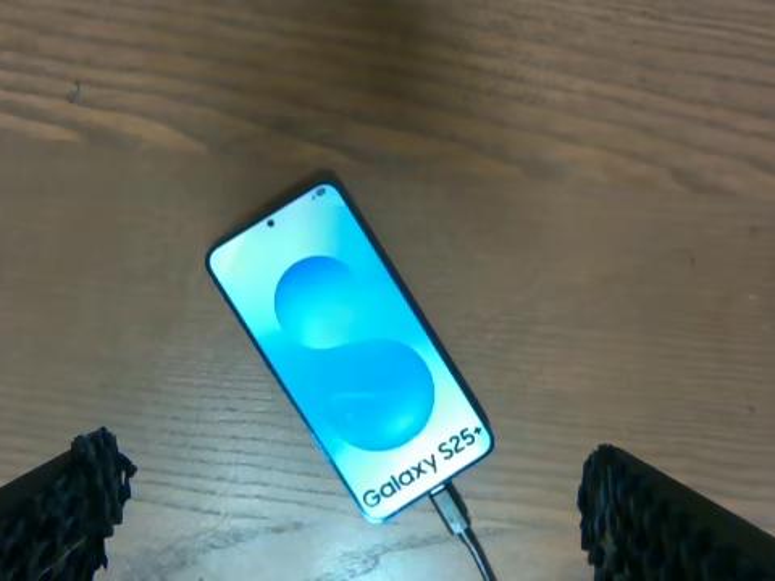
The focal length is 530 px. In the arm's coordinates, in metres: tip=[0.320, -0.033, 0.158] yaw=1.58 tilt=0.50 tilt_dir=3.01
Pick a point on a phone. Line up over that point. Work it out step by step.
Phone: at (349, 367)
Spot straight below the gripper: (324, 374)
Error right in the image: about 0.012 m
Error up in the image: about 0.003 m
Image right, in the arm's axes = (cos(yaw), sin(yaw)) = (cos(1.58), sin(1.58)) = (-0.009, 1.000)
Image up, in the arm's axes = (-sin(yaw), cos(yaw)) = (-1.000, -0.009)
Move = error right * image right + error up * image up = 0.012 * (-0.009, 1.000) + 0.003 * (-1.000, -0.009) = (-0.003, 0.012) m
Goal = tip + move = (0.320, -0.033) + (-0.003, 0.012) = (0.317, -0.021) m
Length of the move = sqrt((-0.003)^2 + 0.012^2) = 0.012 m
Lined up before the move (within 0.02 m)? 0.012 < 0.02, so yes
